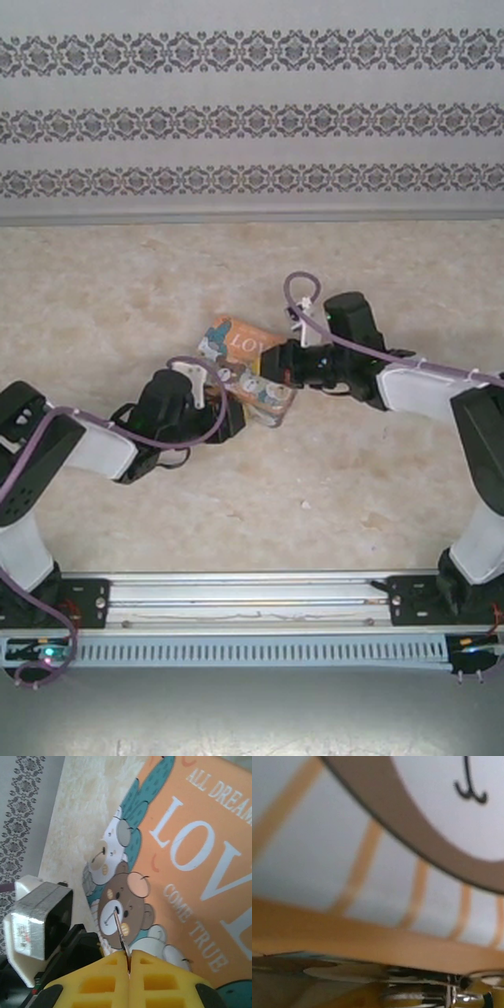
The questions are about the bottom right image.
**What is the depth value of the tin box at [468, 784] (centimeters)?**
Roughly 4.1 centimeters.

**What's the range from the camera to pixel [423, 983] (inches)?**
Roughly 3.1 inches.

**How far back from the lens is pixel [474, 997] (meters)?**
Roughly 0.078 meters.

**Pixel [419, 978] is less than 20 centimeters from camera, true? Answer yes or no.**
Yes.

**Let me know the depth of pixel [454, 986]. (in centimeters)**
Roughly 7.4 centimeters.

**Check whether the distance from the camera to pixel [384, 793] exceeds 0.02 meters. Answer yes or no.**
Yes.

